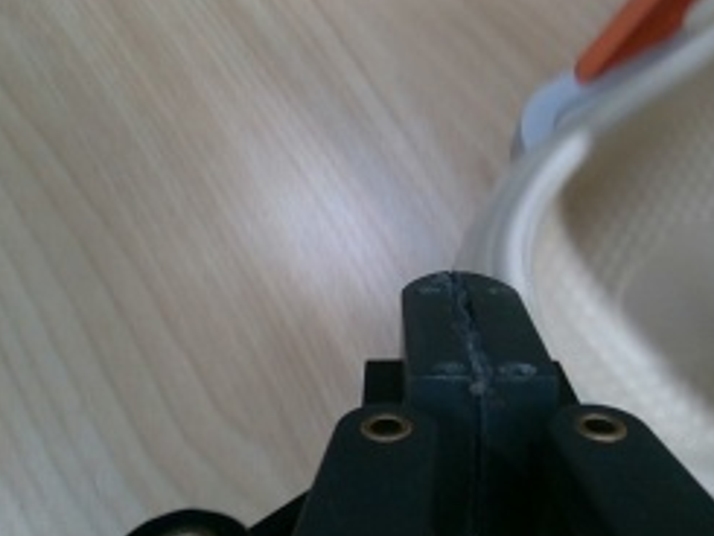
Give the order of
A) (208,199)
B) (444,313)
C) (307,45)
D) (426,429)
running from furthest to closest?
(307,45) → (208,199) → (444,313) → (426,429)

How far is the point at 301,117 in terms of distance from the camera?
0.19m

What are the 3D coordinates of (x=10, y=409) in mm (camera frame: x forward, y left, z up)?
(158, 84, -34)

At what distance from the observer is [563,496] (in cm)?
6.5

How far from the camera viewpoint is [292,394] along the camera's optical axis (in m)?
0.16

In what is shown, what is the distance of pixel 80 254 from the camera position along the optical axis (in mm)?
175

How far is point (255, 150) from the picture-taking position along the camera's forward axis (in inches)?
7.43

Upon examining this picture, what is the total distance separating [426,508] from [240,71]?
0.17 m

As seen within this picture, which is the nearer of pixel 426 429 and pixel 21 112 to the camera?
pixel 426 429

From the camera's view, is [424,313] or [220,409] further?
[220,409]

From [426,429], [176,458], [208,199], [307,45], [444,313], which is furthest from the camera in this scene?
[307,45]

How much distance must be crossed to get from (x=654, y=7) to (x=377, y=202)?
91mm

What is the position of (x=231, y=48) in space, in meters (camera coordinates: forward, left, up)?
(0.206, 0.039, 0.069)

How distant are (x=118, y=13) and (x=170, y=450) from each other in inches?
5.63

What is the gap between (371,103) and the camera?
0.20 m

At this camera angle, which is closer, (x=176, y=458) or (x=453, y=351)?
(x=453, y=351)

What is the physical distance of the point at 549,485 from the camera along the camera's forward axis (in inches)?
2.77

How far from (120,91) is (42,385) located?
9.1 cm

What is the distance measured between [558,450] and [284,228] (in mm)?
122

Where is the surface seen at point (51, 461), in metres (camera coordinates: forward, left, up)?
(0.152, 0.072, -0.046)

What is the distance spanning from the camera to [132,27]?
0.689 feet

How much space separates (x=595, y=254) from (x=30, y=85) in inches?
6.83

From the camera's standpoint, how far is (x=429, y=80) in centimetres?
19.9
